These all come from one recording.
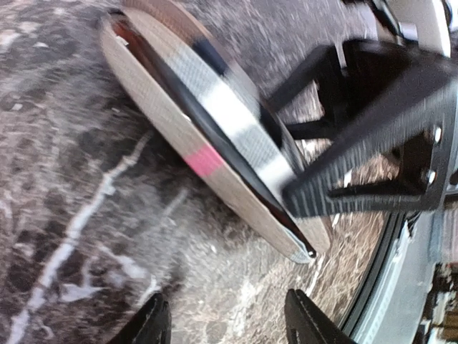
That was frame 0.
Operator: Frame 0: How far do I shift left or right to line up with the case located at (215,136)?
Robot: Should be 0.5 cm to the left.
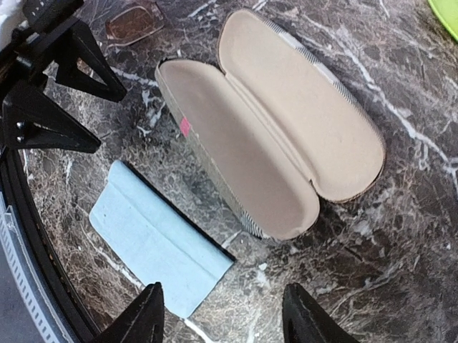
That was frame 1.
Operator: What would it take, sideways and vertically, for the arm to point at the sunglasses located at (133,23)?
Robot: Needs 9.9 cm to the left and 13.9 cm up to point at the sunglasses located at (133,23).
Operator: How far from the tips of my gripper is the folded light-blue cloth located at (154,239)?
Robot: 11.2 cm from the fingertips.
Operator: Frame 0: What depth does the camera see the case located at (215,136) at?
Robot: About 8.0 cm from the camera.
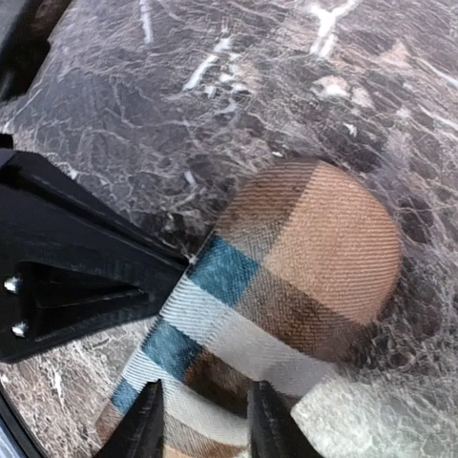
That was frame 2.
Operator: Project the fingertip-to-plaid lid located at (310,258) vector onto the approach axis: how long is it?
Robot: 1.8 cm along the approach axis.
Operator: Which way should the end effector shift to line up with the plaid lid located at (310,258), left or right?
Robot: Right, as far as I can tell.
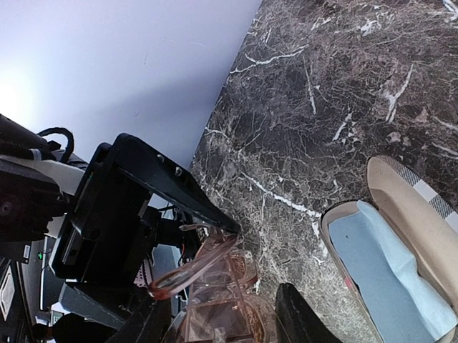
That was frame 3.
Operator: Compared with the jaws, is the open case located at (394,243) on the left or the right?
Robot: The open case located at (394,243)? right.
